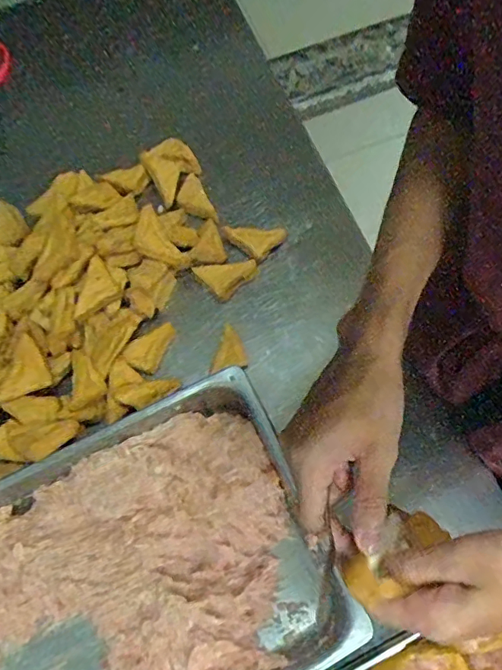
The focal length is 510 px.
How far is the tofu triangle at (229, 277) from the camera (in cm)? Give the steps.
Edge pixels: (193, 274), (258, 266)
Actual size ≈ 8.7 cm
Size in the image = √((258 - 193)² + (274 - 266)²) = 65 px
Distance from the camera = focal length × actual size / size in the image = 510 × 8.7 / 65 = 68.3 cm
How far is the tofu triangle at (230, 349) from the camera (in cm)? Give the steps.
Edge pixels: (228, 325), (227, 368)
Actual size ≈ 5.5 cm
Size in the image = √((228 - 227)² + (368 - 325)²) = 43 px
Distance from the camera = focal length × actual size / size in the image = 510 × 5.5 / 43 = 65.2 cm
